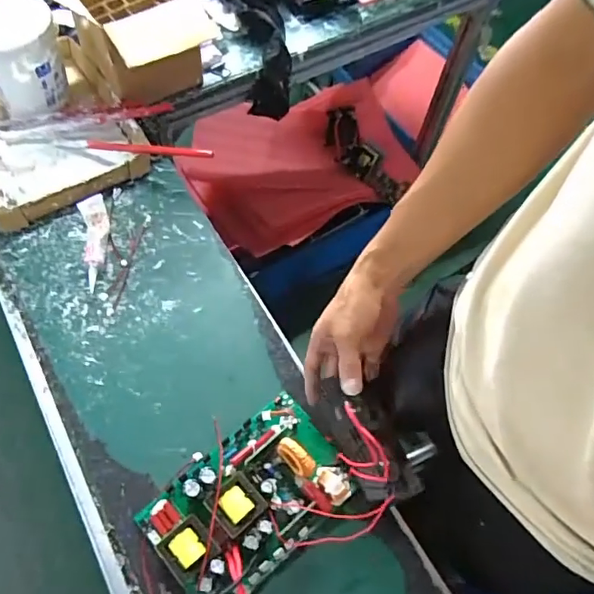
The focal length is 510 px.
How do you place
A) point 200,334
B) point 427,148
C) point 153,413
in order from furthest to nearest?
point 427,148 → point 200,334 → point 153,413

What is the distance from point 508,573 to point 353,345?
0.960 ft

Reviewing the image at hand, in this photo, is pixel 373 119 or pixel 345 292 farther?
pixel 373 119

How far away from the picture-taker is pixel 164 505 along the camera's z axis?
49.0 centimetres

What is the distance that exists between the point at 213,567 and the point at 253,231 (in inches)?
32.56

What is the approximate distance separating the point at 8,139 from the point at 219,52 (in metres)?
0.370

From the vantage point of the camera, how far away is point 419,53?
64.24 inches

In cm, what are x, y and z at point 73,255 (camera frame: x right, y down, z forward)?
(-29.9, -5.5, 64.9)

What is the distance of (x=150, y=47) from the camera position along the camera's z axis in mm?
676

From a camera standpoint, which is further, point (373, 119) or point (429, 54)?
point (429, 54)

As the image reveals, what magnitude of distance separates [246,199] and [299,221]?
142 mm

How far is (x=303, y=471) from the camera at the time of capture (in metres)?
0.510

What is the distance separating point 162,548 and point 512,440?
12.68 inches

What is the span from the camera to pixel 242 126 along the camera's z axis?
1.315 metres

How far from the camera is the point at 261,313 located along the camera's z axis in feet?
2.070

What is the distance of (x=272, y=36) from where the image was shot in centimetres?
84.5

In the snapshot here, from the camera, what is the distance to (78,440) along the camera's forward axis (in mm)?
521

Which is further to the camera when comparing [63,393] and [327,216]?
[327,216]

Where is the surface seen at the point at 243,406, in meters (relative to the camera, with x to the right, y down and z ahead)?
(-0.064, 0.129, 0.579)

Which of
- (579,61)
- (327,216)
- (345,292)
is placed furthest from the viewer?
(327,216)

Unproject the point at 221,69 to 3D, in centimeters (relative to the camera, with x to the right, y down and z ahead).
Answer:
(-13.0, -37.7, 86.0)

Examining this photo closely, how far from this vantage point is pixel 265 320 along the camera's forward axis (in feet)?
2.059

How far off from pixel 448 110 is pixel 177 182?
77.0 cm
